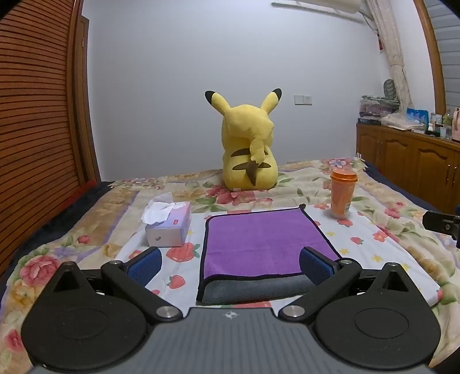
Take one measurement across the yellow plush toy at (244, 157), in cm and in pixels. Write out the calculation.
Actual size ≈ 35.7 cm
Endpoints: (243, 104), (246, 190)
Size in pixels = √((246 − 243)² + (190 − 104)²) = 86 px
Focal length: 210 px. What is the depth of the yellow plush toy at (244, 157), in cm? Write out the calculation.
Distance from the camera = focal length × actual size ÷ size in pixels = 210 × 35.7 ÷ 86 = 87.2 cm
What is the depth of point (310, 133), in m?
1.83
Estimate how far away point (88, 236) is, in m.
0.54
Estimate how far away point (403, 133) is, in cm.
116.6
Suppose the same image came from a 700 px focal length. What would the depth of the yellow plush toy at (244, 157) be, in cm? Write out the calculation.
Distance from the camera = focal length × actual size ÷ size in pixels = 700 × 35.7 ÷ 86 = 290.6 cm
